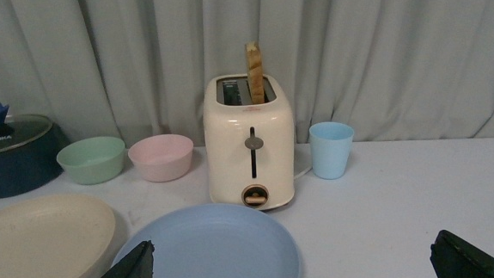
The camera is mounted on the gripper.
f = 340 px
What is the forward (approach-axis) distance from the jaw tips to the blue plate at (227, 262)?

243 mm

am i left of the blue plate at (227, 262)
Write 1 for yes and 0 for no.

0

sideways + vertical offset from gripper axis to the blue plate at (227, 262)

40 mm to the left, 258 mm down

